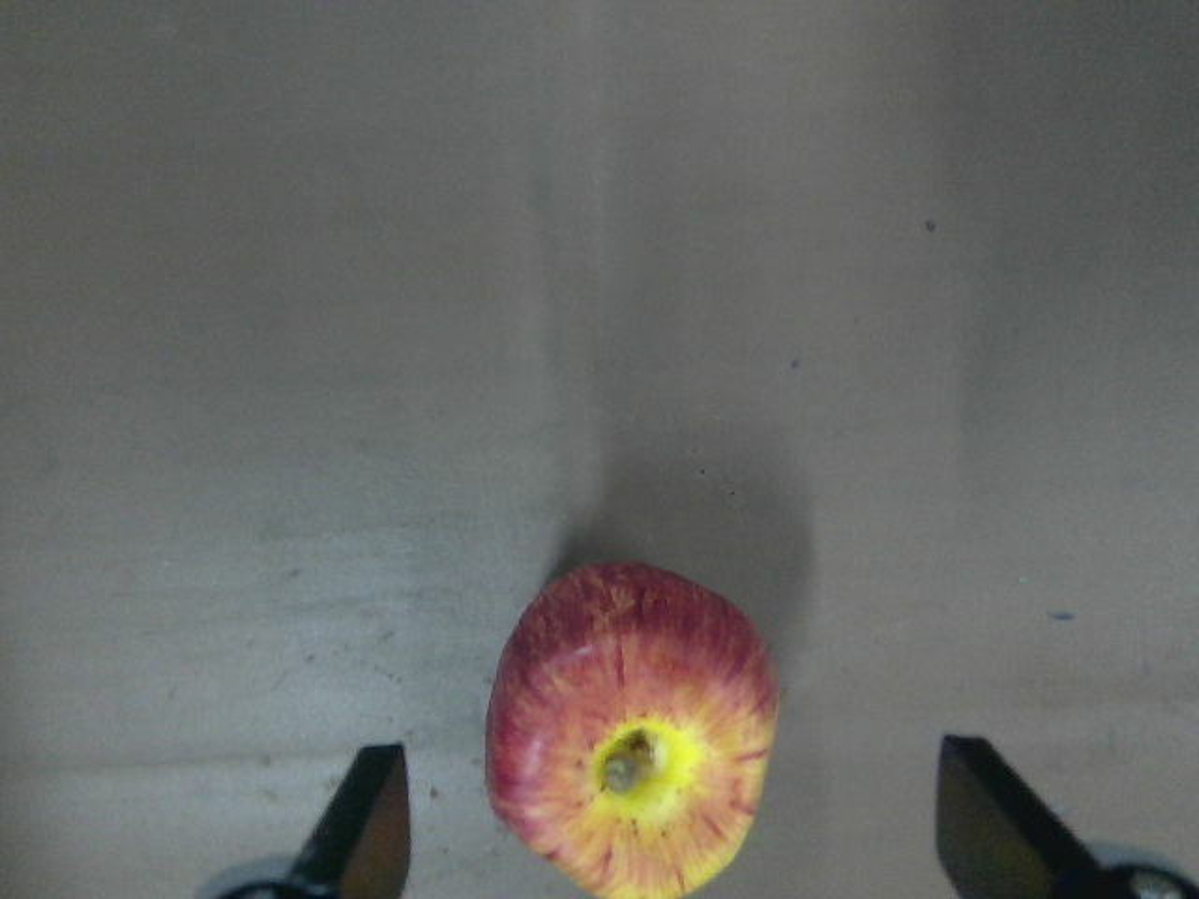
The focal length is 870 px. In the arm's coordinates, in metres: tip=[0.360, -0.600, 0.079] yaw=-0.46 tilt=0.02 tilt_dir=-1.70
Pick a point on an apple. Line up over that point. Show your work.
Apple: pixel (634, 707)
Spot straight below the gripper: (664, 734)
Error right in the picture: about -0.005 m
Error up in the picture: about 0.006 m
Picture right, in the arm's axes = (cos(yaw), sin(yaw)) = (cos(-0.46), sin(-0.46)) = (0.896, -0.444)
Picture up, in the arm's axes = (-sin(yaw), cos(yaw)) = (0.444, 0.896)
Move = error right * picture right + error up * picture up = -0.005 * (0.896, -0.444) + 0.006 * (0.444, 0.896) = (-0.002, 0.008) m
Target = tip + move = (0.360, -0.600) + (-0.002, 0.008) = (0.358, -0.592) m
Length of the move = sqrt((-0.002)^2 + 0.008^2) = 0.008 m
Lined up already (within 0.02 m)? 0.008 < 0.02, so yes
